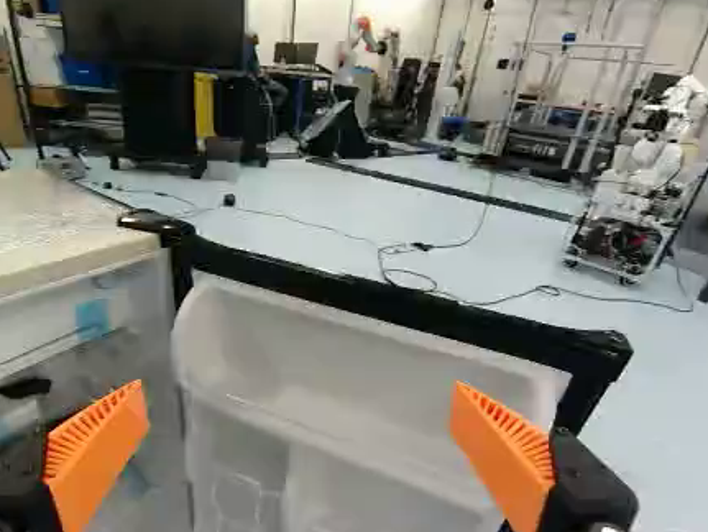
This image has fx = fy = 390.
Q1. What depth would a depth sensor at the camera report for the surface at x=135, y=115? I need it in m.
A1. Approximately 3.67 m.

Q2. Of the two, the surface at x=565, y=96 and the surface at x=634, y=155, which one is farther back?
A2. The surface at x=565, y=96.

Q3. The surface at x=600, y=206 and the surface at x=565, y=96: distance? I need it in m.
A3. Approximately 4.69 m.

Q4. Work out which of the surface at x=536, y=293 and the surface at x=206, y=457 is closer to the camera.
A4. The surface at x=206, y=457.

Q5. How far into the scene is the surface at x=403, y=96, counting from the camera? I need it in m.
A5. Approximately 8.45 m.

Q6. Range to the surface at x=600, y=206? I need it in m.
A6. Approximately 2.78 m.

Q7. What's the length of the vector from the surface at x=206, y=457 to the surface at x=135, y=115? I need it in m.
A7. Approximately 4.08 m.

